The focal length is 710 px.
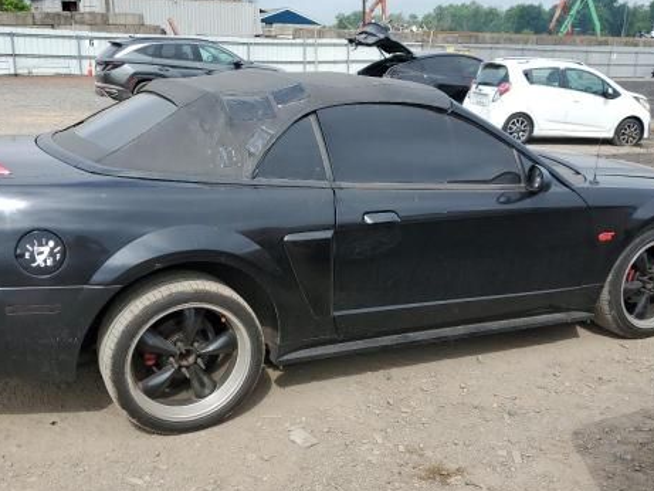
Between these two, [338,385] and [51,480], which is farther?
[338,385]

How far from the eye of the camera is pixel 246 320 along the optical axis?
319 centimetres

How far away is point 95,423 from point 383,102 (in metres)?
2.11

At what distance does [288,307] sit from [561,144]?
10.6 metres

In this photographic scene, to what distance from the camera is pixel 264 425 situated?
10.9ft

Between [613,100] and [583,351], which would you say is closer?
[583,351]

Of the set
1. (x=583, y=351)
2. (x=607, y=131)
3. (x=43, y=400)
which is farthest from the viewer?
(x=607, y=131)

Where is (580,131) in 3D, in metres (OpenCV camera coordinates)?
(4.44, -1.99, 12.60)

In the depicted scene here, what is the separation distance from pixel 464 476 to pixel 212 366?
1246 mm

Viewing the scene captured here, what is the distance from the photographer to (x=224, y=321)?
3250mm

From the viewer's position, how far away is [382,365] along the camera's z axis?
3.95 m

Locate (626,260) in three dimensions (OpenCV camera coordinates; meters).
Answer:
(1.74, 0.09, 4.19)

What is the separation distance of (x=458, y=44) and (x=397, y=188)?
38.0 m

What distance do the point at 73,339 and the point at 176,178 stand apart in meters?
0.83

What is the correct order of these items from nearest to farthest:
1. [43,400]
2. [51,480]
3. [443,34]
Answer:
[51,480]
[43,400]
[443,34]

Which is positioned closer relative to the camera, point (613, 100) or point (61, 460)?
point (61, 460)

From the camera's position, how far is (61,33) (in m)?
25.7

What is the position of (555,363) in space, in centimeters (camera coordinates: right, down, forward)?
(130, 67, 407)

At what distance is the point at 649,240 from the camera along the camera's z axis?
425cm

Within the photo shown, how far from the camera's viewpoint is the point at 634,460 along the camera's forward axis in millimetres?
3152

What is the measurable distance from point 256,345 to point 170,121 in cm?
116

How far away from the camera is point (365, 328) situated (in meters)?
3.55

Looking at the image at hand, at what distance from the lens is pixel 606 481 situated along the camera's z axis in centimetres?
300
